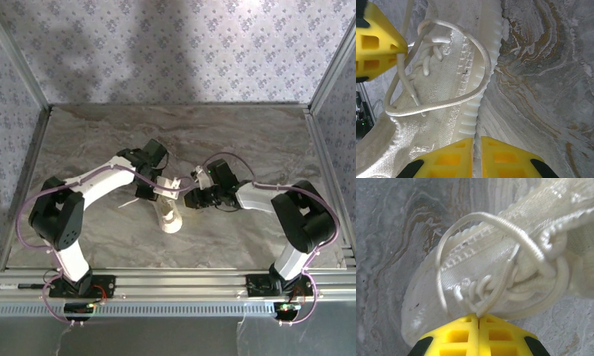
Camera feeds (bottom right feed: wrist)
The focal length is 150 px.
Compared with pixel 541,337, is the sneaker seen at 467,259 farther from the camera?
no
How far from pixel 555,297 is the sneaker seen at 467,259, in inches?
My estimate is 2.6 in.
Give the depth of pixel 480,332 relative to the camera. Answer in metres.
0.067 m or so.
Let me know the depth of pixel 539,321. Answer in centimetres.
Close to 15.1 cm.
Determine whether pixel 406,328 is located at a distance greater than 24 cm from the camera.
no
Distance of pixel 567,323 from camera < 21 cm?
yes
